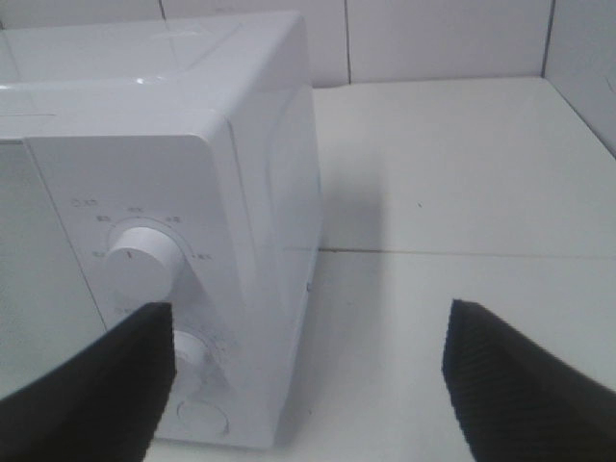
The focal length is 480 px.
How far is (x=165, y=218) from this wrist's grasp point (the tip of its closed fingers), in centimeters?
15.1

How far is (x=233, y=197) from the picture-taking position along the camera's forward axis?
25.4 centimetres

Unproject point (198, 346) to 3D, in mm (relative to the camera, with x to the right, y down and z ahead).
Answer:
(-66, 82, 292)

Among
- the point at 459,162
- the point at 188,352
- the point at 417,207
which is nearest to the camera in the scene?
the point at 188,352

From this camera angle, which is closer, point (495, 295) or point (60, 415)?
point (60, 415)

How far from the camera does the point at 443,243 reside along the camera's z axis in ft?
1.819

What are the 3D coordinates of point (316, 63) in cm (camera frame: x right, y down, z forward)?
(1.6, -30.6, 98.7)

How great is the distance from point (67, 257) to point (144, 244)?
0.061 m

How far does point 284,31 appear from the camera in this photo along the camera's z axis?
0.384 meters

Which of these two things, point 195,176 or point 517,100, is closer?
point 195,176

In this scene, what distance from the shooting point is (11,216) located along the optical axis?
0.264 m

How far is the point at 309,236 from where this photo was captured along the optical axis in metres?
0.490

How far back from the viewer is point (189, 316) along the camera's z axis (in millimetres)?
284

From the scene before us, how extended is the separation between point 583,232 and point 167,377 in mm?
558

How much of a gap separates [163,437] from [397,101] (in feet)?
2.456

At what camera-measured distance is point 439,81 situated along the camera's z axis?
100.2 cm

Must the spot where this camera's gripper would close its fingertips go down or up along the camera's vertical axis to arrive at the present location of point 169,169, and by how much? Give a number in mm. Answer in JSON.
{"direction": "up", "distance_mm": 52}

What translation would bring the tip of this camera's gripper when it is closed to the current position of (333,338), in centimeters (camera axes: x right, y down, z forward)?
(2.3, 8.6, 32.7)

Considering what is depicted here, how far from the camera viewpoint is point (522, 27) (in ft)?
3.002

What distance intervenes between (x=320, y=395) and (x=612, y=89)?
0.607 m

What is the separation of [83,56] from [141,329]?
323mm

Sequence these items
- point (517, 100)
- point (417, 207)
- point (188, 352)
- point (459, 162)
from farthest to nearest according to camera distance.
point (517, 100), point (459, 162), point (417, 207), point (188, 352)

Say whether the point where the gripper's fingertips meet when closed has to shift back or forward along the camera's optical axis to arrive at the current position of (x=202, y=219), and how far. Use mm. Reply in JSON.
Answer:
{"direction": "forward", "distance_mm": 126}

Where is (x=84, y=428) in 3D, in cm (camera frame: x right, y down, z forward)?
(-3.5, 3.4, 7.6)

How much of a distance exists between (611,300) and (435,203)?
0.225 meters

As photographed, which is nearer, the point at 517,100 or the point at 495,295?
the point at 495,295

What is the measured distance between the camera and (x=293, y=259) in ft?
1.343
